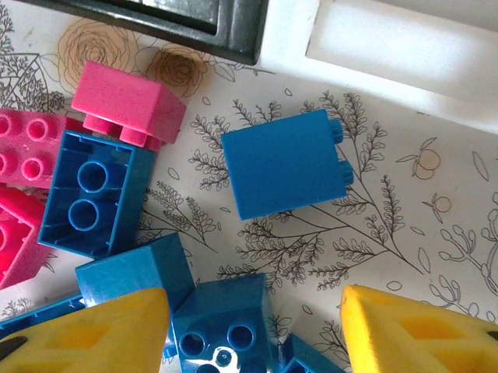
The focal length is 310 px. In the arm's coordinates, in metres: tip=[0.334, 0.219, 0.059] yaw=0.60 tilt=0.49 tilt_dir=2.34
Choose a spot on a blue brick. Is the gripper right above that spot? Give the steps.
Blue brick: pixel (222, 324)
Where the gripper would land: (259, 282)
Gap right in the image ~ -0.012 m
Gap up in the image ~ -0.011 m
Image right, in the arm's axes = (cos(yaw), sin(yaw)) = (cos(0.60), sin(0.60)) = (0.825, 0.565)
Image up, in the arm's axes = (-sin(yaw), cos(yaw)) = (-0.565, 0.825)
Move = gap right * image right + gap up * image up = -0.012 * (0.825, 0.565) + (-0.011) * (-0.565, 0.825) = (-0.004, -0.016) m
New position = tip + move = (0.334, 0.219) + (-0.004, -0.016) = (0.330, 0.203) m
Length of the move = sqrt((-0.004)**2 + (-0.016)**2) = 0.016 m
Lined up (within 0.02 m)? 0.016 < 0.02, so yes
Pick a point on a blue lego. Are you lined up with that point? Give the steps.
Blue lego: pixel (284, 165)
Where the gripper would land: (259, 282)
Gap right in the image ~ 0.009 m
Gap up in the image ~ 0.043 m
Image right, in the arm's axes = (cos(yaw), sin(yaw)) = (cos(0.60), sin(0.60)) = (0.825, 0.565)
Image up, in the arm's axes = (-sin(yaw), cos(yaw)) = (-0.565, 0.825)
Move = gap right * image right + gap up * image up = 0.009 * (0.825, 0.565) + 0.043 * (-0.565, 0.825) = (-0.017, 0.041) m
New position = tip + move = (0.334, 0.219) + (-0.017, 0.041) = (0.317, 0.260) m
Length of the move = sqrt((-0.017)**2 + 0.041**2) = 0.044 m
Lined up (within 0.02 m)? 0.044 >= 0.02, so no
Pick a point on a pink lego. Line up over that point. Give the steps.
Pink lego: pixel (125, 105)
Where the gripper would land: (259, 282)
Gap right in the image ~ -0.048 m
Gap up in the image ~ 0.067 m
Image right, in the arm's axes = (cos(yaw), sin(yaw)) = (cos(0.60), sin(0.60)) = (0.825, 0.565)
Image up, in the arm's axes = (-sin(yaw), cos(yaw)) = (-0.565, 0.825)
Move = gap right * image right + gap up * image up = -0.048 * (0.825, 0.565) + 0.067 * (-0.565, 0.825) = (-0.077, 0.028) m
New position = tip + move = (0.334, 0.219) + (-0.077, 0.028) = (0.257, 0.247) m
Length of the move = sqrt((-0.077)**2 + 0.028**2) = 0.082 m
Lined up already (within 0.02 m)? 0.082 >= 0.02, so no
